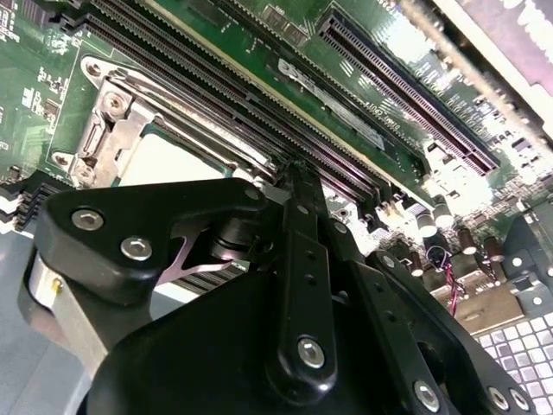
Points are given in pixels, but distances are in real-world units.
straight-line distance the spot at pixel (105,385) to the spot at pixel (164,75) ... 11.0 centimetres
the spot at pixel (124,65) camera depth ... 13.1 centimetres
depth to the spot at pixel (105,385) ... 5.3 centimetres
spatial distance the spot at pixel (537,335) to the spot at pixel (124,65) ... 29.4 centimetres
